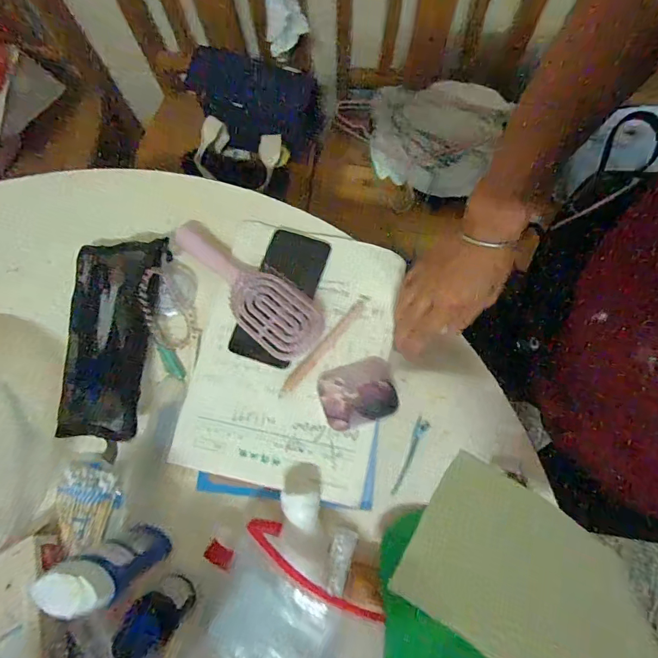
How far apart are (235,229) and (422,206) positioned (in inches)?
19.17

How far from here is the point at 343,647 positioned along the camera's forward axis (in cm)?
38.0

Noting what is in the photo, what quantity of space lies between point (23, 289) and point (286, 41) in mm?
560

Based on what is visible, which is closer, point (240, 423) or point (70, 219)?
point (240, 423)

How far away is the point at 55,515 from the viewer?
41.3 centimetres

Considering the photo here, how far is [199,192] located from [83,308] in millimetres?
199

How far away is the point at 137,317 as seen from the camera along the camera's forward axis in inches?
18.56

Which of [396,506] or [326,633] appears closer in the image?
[326,633]

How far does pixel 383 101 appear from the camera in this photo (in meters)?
0.853

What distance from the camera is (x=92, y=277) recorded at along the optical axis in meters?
0.471

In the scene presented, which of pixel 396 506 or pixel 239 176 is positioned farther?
pixel 239 176

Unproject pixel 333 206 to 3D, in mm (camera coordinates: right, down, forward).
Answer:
(9, -266, 908)

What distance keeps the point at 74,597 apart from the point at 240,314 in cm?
27.5

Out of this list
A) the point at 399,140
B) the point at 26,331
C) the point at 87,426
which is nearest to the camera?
the point at 87,426

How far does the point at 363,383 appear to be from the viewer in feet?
1.486

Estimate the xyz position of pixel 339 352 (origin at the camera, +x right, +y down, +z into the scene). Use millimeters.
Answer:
(12, 26, 472)

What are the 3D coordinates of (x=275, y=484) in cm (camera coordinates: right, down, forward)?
(-5.5, 16.2, 43.5)

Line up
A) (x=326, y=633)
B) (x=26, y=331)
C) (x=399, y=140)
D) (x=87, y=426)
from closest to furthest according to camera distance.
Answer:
(x=326, y=633) < (x=87, y=426) < (x=26, y=331) < (x=399, y=140)

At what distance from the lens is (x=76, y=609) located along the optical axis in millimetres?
300

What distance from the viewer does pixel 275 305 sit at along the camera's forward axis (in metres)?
0.461

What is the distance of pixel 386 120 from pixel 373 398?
0.644 metres

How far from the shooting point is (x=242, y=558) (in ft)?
1.344

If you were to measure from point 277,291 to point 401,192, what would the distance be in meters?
0.520
